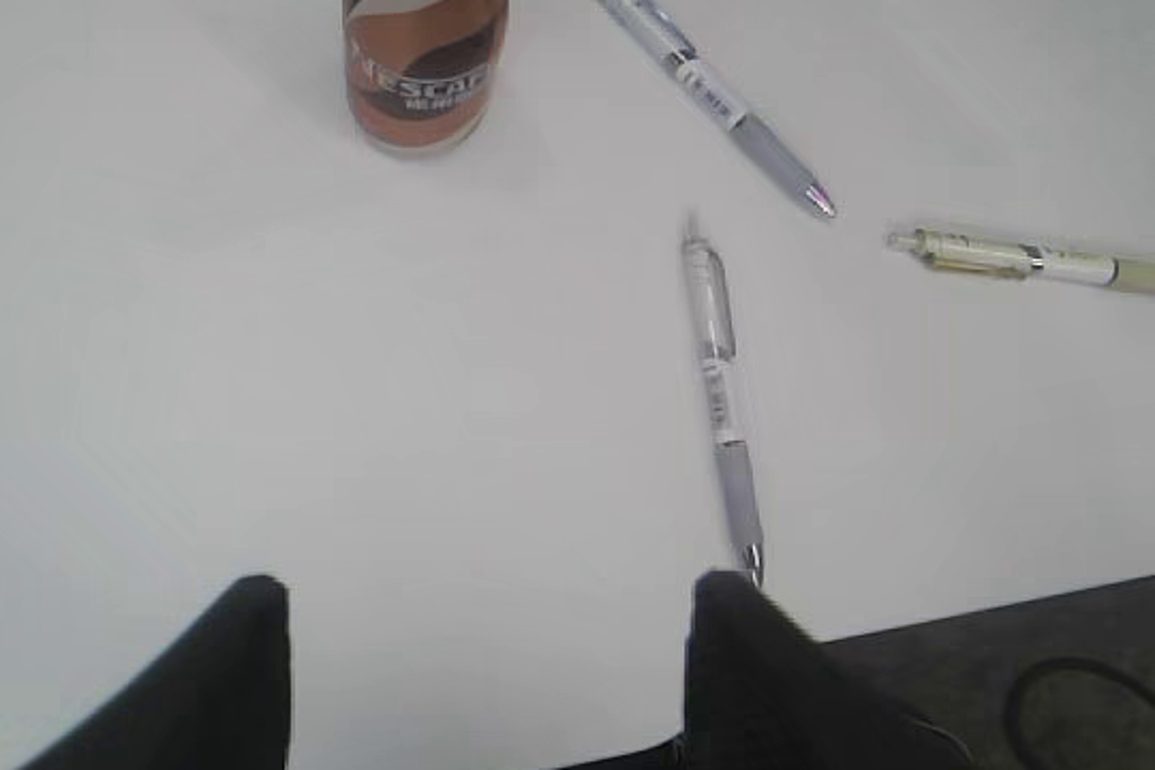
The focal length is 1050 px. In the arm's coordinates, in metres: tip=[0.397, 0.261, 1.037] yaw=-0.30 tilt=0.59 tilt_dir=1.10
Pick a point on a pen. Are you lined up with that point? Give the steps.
Pen: pixel (625, 1)
Going straight down, the gripper lands at: (396, 612)
Offset right in the picture ≈ 0.091 m
Offset up in the picture ≈ 0.252 m
Picture right, in the arm's axes = (cos(yaw), sin(yaw)) = (cos(-0.30), sin(-0.30)) = (0.955, -0.296)
Picture up, in the arm's axes = (-sin(yaw), cos(yaw)) = (0.296, 0.955)
Move = offset right * picture right + offset up * picture up = 0.091 * (0.955, -0.296) + 0.252 * (0.296, 0.955) = (0.161, 0.214) m
Goal = tip + move = (0.397, 0.261) + (0.161, 0.214) = (0.558, 0.475) m
Length of the move = sqrt(0.161^2 + 0.214^2) = 0.268 m
Lined up (within 0.02 m)? 0.268 >= 0.02, so no
